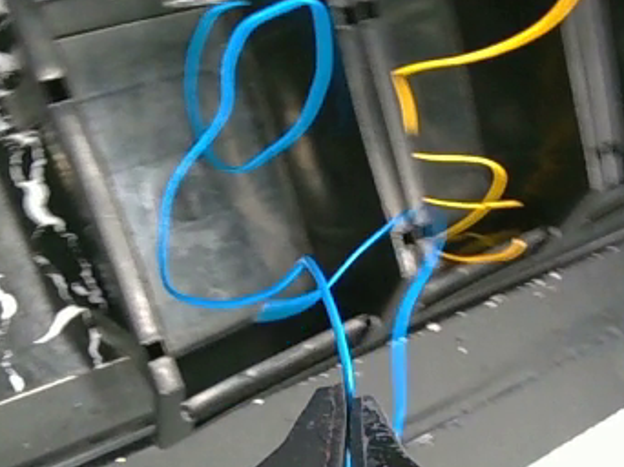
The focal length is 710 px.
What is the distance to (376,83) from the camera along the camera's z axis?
28.4 cm

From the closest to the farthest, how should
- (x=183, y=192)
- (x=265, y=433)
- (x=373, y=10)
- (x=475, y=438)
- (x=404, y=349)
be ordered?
(x=373, y=10) → (x=183, y=192) → (x=265, y=433) → (x=404, y=349) → (x=475, y=438)

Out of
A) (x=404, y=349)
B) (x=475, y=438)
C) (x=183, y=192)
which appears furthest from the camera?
(x=475, y=438)

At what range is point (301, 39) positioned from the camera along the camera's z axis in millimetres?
298

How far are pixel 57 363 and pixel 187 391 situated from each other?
0.194 ft

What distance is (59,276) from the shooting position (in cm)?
30.6

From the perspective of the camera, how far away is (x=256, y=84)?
13.39 inches

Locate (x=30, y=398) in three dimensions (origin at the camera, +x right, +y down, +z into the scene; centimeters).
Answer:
(-12.1, 7.1, 30.6)

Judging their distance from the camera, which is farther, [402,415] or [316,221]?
[316,221]

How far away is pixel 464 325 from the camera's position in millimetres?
411

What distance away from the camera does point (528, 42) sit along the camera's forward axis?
0.355m

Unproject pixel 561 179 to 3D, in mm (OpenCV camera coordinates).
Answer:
(130, -28, 367)

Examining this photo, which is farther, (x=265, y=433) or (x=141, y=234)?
(x=265, y=433)

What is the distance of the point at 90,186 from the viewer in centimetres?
23.7

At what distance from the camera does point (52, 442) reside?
12.28 inches

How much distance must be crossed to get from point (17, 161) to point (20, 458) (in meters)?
0.126

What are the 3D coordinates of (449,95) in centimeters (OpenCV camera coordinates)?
(7.6, -7.4, 39.5)

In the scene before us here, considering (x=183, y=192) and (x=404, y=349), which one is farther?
(x=404, y=349)

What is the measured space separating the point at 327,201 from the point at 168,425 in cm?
12.1

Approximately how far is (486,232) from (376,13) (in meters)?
0.160

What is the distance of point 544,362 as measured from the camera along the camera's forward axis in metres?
0.444

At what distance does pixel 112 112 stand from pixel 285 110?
74 mm

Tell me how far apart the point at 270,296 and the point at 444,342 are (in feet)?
0.380
